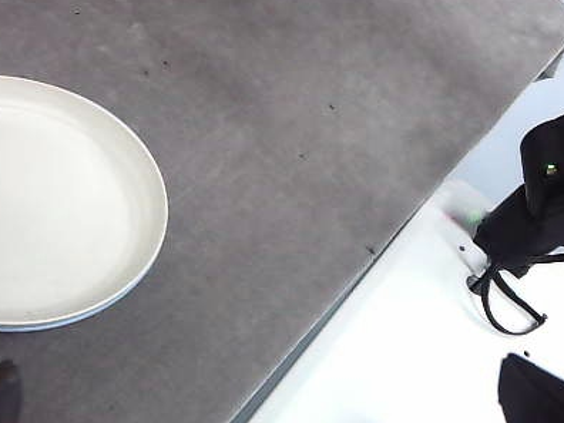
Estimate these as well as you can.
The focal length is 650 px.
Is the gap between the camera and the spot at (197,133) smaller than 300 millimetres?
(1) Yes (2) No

(2) No

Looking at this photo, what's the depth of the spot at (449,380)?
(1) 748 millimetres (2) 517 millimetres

(2) 517 millimetres

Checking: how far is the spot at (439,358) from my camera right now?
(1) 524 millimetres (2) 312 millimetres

(1) 524 millimetres

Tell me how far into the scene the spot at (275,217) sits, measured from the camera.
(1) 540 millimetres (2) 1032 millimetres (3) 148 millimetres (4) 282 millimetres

(1) 540 millimetres

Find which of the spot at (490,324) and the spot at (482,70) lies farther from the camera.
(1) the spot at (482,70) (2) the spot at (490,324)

(1) the spot at (482,70)

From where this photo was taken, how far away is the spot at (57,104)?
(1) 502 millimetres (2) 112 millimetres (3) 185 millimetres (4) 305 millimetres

(1) 502 millimetres

